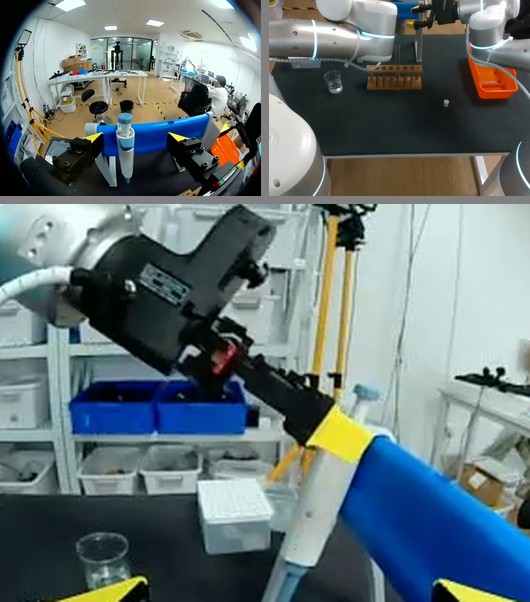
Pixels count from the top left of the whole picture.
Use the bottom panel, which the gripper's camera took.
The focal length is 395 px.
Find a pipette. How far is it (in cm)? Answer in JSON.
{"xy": [301, 541], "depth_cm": 29.5}
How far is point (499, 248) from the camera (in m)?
2.49
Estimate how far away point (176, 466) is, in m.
2.16
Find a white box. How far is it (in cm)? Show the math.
Position in the image: (236, 511)
Edge pixels: (200, 517), (273, 512)
Apparent size = sqrt((273 - 200)^2 + (517 - 512)^2) = 73 px
Physical size: about 10.9 cm
Depth = focal length * physical size / apparent size = 395 * 10.9 / 73 = 59.0 cm
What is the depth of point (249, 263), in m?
0.22
